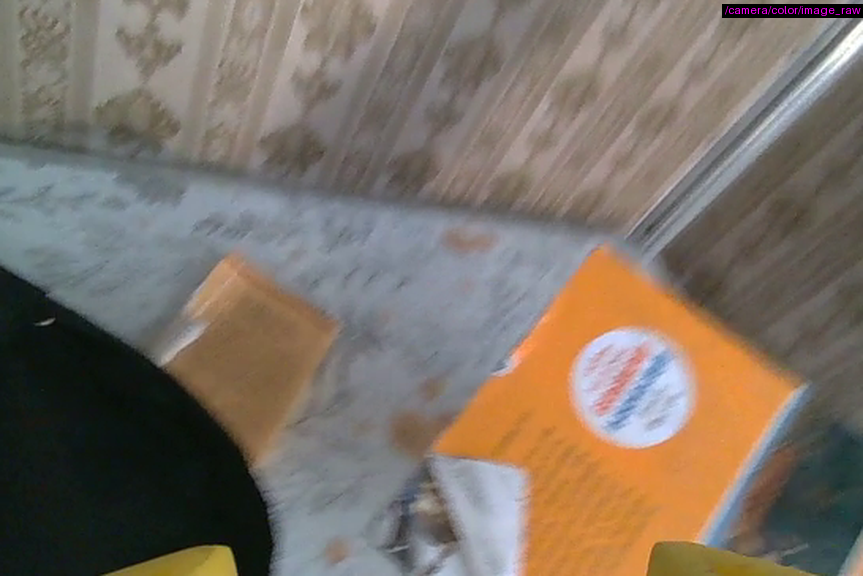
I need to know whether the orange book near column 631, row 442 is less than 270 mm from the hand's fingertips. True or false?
true

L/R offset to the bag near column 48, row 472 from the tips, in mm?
left 187 mm

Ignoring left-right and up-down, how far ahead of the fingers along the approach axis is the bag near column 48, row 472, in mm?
167 mm

